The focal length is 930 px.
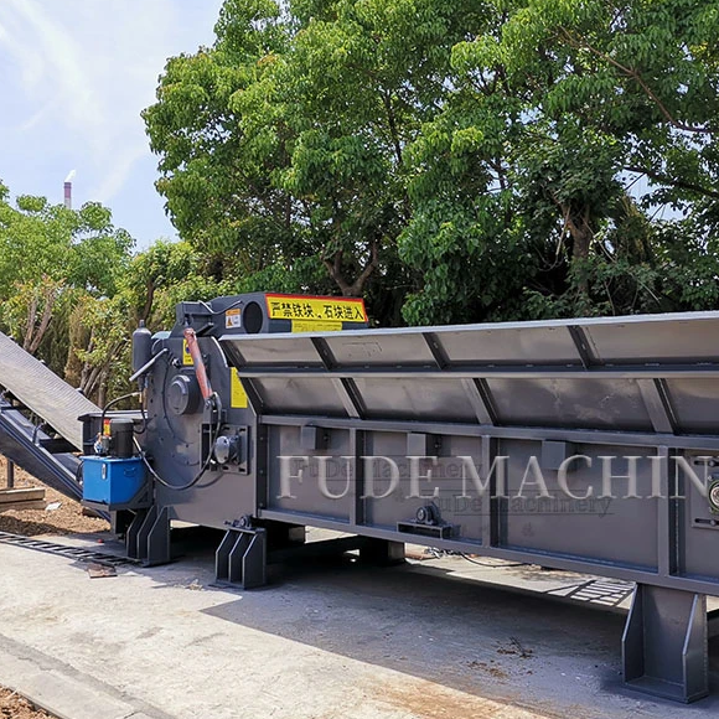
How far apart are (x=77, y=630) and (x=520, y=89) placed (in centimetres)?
790

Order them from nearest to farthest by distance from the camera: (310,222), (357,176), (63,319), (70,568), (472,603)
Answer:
(472,603) < (70,568) < (357,176) < (310,222) < (63,319)

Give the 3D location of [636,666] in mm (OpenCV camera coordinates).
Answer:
(1233, 1365, 4102)

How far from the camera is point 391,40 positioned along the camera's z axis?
11.3 m

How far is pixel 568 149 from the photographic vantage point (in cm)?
945

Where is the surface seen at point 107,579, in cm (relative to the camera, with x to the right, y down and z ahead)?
(-171, 150, 647)

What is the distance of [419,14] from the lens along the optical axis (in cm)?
1106

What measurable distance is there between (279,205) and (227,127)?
4.93 feet

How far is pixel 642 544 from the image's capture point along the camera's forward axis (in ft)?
13.3

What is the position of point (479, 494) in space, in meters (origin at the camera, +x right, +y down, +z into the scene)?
(0.61, 0.68, 4.70)

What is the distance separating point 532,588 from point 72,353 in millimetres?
12001

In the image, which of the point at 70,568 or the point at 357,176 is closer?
the point at 70,568

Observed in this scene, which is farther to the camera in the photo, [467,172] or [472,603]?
[467,172]

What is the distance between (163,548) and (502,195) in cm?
516

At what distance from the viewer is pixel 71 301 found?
59.7 feet

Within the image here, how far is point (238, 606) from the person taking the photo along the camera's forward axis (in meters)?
5.66

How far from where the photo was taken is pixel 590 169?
927 cm

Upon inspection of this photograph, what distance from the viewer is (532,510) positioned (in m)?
4.50

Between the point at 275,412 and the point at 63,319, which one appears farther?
the point at 63,319

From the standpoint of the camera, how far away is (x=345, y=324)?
21.8ft

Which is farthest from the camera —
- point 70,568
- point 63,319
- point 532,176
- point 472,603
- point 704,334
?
point 63,319

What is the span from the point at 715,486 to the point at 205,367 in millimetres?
3696

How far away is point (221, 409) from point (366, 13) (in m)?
7.14
